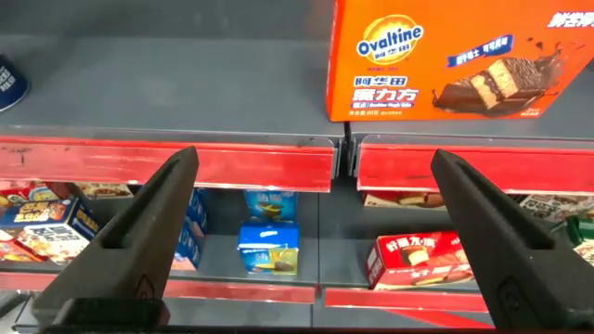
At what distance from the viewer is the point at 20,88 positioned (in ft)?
0.876

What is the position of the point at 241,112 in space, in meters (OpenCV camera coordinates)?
(-0.045, -0.044, 0.252)

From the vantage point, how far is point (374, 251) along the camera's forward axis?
1.703 feet

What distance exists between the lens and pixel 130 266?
0.071 meters

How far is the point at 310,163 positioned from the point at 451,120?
11.6cm

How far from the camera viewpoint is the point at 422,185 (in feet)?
0.768

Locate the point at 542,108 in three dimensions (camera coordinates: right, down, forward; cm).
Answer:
(18.6, -4.4, 22.7)

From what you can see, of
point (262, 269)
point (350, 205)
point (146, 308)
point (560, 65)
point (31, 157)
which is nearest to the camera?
point (146, 308)

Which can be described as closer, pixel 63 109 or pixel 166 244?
pixel 166 244

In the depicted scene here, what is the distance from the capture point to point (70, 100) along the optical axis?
26.6 cm

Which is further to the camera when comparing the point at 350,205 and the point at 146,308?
the point at 350,205

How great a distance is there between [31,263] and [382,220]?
698 millimetres

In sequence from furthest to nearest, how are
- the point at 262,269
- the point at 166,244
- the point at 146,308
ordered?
the point at 262,269
the point at 166,244
the point at 146,308

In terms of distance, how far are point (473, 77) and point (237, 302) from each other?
57.8 centimetres

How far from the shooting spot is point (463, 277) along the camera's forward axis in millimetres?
520

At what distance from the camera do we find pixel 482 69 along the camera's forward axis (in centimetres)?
20.1

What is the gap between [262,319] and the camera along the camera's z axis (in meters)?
0.599

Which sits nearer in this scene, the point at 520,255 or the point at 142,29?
the point at 520,255

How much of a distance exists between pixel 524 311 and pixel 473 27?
6.54 inches

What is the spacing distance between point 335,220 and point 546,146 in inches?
17.89

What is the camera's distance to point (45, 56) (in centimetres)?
30.9

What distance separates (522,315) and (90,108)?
0.310 metres

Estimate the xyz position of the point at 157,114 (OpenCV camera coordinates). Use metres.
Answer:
(-0.116, -0.043, 0.253)
